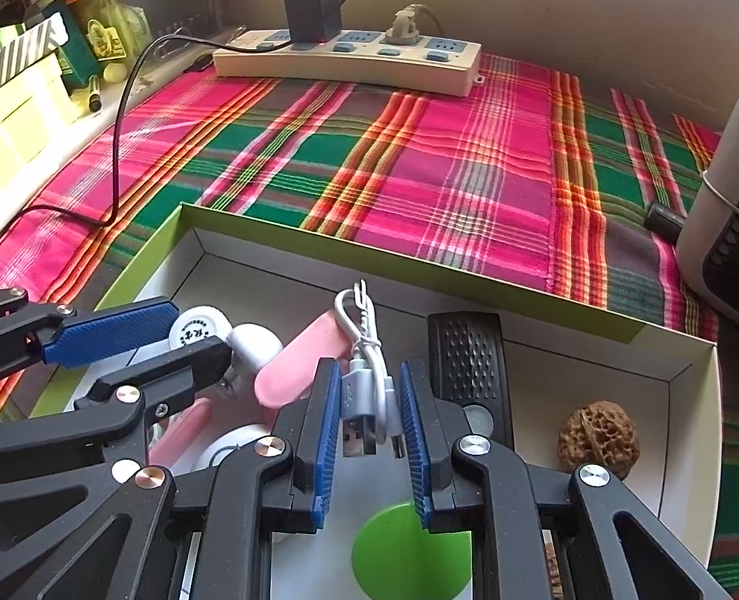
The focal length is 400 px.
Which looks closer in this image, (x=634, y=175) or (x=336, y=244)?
(x=336, y=244)

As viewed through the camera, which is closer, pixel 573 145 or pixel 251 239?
pixel 251 239

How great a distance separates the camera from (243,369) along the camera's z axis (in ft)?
0.45

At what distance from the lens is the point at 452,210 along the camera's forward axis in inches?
8.00

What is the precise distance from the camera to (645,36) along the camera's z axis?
0.874ft

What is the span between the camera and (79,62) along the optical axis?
35.8 cm

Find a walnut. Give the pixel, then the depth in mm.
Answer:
[598, 438], 108 mm

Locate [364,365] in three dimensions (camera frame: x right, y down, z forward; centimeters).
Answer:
(-0.2, 2.0, 12.0)

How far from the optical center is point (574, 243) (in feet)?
0.61

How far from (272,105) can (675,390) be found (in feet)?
1.07

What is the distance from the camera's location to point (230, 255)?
181 mm

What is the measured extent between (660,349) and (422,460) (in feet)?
0.37

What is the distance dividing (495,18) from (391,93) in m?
0.20

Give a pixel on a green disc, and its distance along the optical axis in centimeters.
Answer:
(411, 556), 8.8 centimeters

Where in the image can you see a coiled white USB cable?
(366, 374)

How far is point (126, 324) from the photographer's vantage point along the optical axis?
12.7 centimetres

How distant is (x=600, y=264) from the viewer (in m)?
0.18

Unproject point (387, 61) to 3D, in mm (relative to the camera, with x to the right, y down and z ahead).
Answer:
(15, -188, 271)

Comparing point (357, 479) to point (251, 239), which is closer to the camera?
point (357, 479)

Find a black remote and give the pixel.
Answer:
(469, 355)

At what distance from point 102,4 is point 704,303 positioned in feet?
2.17
